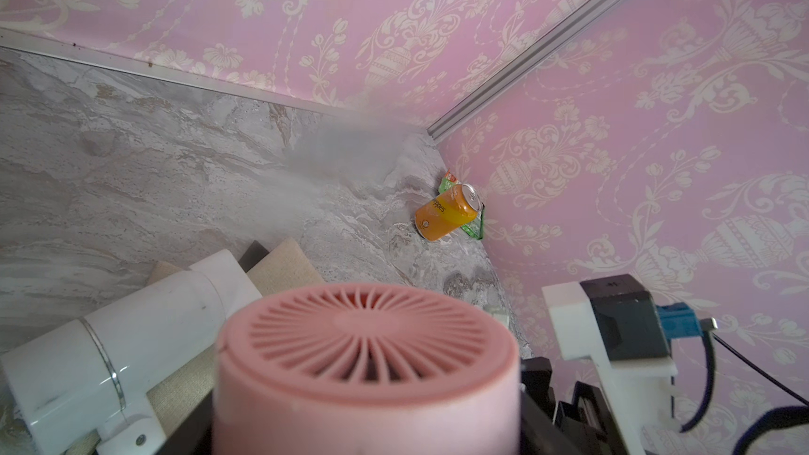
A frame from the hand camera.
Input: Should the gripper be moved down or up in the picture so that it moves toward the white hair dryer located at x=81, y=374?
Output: Down
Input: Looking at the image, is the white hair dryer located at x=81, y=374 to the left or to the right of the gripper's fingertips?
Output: Left
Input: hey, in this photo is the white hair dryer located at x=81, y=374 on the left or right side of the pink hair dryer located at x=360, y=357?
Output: Left
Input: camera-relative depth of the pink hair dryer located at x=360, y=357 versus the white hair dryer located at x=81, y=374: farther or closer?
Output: Closer
